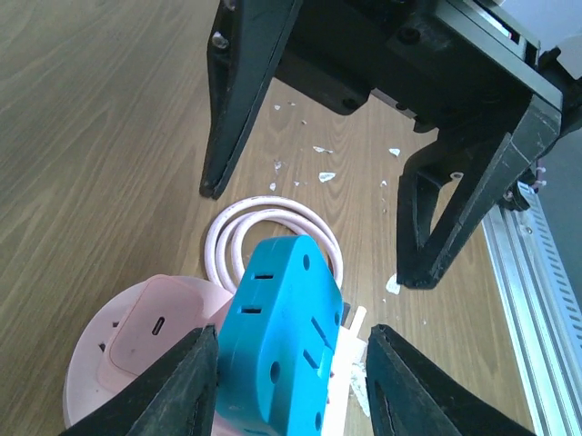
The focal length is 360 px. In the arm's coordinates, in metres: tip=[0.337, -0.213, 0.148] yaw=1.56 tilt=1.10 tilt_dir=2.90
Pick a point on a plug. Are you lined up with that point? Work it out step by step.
Plug: pixel (282, 336)
Spot straight below the gripper: (282, 355)
Error right in the image ≈ 0.001 m
Error up in the image ≈ 0.006 m
Image right, in the arm's axes = (cos(yaw), sin(yaw)) = (cos(1.56), sin(1.56)) = (0.011, 1.000)
Image up, in the arm's axes = (-sin(yaw), cos(yaw)) = (-1.000, 0.011)
Move = error right × image right + error up × image up = 0.001 × (0.011, 1.000) + 0.006 × (-1.000, 0.011) = (-0.006, 0.001) m
Goal = tip + move = (0.337, -0.213) + (-0.006, 0.001) = (0.331, -0.212) m
Length of the move = √((-0.006)² + 0.001²) = 0.006 m
Lined up (within 0.02 m)? 0.006 < 0.02, so yes
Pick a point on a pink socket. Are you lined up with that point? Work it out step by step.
Pink socket: pixel (136, 336)
Spot straight below the gripper: (282, 355)
Error right in the image ≈ -0.038 m
Error up in the image ≈ 0.017 m
Image right, in the arm's axes = (cos(yaw), sin(yaw)) = (cos(1.56), sin(1.56)) = (0.011, 1.000)
Image up, in the arm's axes = (-sin(yaw), cos(yaw)) = (-1.000, 0.011)
Move = error right × image right + error up × image up = -0.038 × (0.011, 1.000) + 0.017 × (-1.000, 0.011) = (-0.017, -0.038) m
Goal = tip + move = (0.337, -0.213) + (-0.017, -0.038) = (0.320, -0.251) m
Length of the move = √((-0.017)² + (-0.038)²) = 0.042 m
Lined up (within 0.02 m)? 0.042 ≥ 0.02, so no
